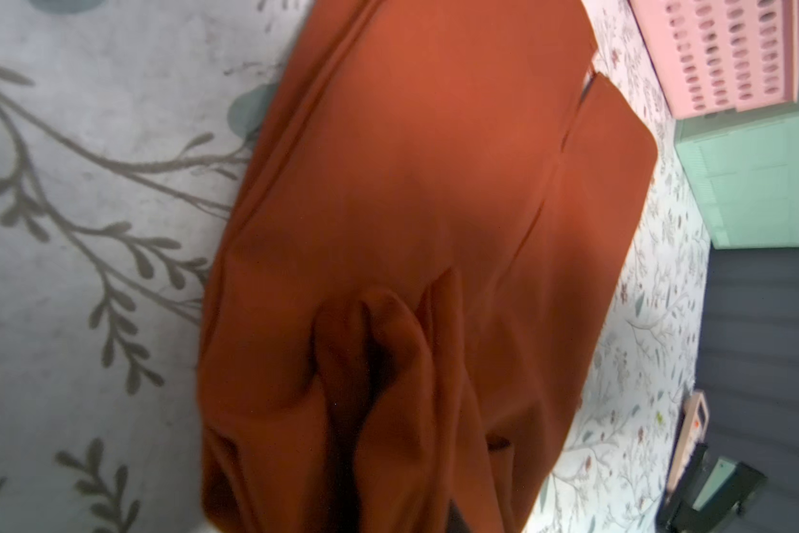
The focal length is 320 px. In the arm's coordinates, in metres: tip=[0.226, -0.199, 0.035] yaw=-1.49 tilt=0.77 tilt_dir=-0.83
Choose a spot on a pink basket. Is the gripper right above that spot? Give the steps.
Pink basket: pixel (724, 46)
Going straight down, the gripper lands at: (320, 441)
Error right in the image ≈ 0.354 m
Error up in the image ≈ 0.233 m
Image right, in the arm's axes = (cos(yaw), sin(yaw)) = (cos(-1.49), sin(-1.49)) = (0.081, -0.997)
Image up, in the arm's axes = (-sin(yaw), cos(yaw)) = (0.997, 0.081)
Move = error right × image right + error up × image up = 0.354 × (0.081, -0.997) + 0.233 × (0.997, 0.081) = (0.261, -0.334) m
New position = tip + move = (0.226, -0.199) + (0.261, -0.334) = (0.487, -0.533) m
Length of the move = √(0.261² + (-0.334)²) = 0.424 m
Lined up (within 0.02 m)? 0.424 ≥ 0.02, so no
